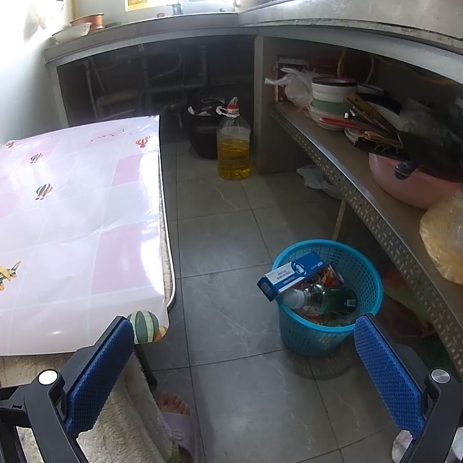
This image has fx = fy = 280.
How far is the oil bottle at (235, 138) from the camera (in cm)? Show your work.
Physical size ≈ 13.8 cm
Edges: (216, 139), (249, 138)
Size in the image = √((249 - 216)² + (139 - 138)²) = 33 px
Depth = focal length × physical size / size in the image = 280 × 13.8 / 33 = 117.1 cm
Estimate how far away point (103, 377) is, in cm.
7.7
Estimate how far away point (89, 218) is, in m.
0.298
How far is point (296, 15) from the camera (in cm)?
44.6
